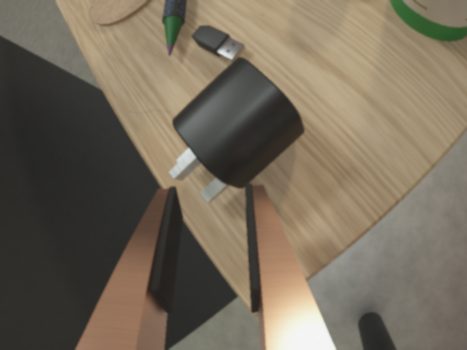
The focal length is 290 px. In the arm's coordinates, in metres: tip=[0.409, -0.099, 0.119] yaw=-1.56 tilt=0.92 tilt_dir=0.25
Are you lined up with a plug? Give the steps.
Plug: at (235, 127)
Going straight down, the gripper lands at: (241, 205)
Error right in the picture: about 0.012 m, after correcting for the viewing angle (in raw pixels, the point is left of the landing spot)
Error up in the picture: about 0.026 m
Picture right, in the arm's axes = (cos(yaw), sin(yaw)) = (cos(-1.56), sin(-1.56)) = (0.011, -1.000)
Picture up, in the arm's axes = (-sin(yaw), cos(yaw)) = (1.000, 0.011)
Move = error right * picture right + error up * picture up = 0.012 * (0.011, -1.000) + 0.026 * (1.000, 0.011) = (0.026, -0.012) m
Goal = tip + move = (0.409, -0.099) + (0.026, -0.012) = (0.435, -0.111) m
Length of the move = sqrt(0.026^2 + (-0.012)^2) = 0.029 m
Lined up (within 0.02 m)? 0.029 >= 0.02, so no
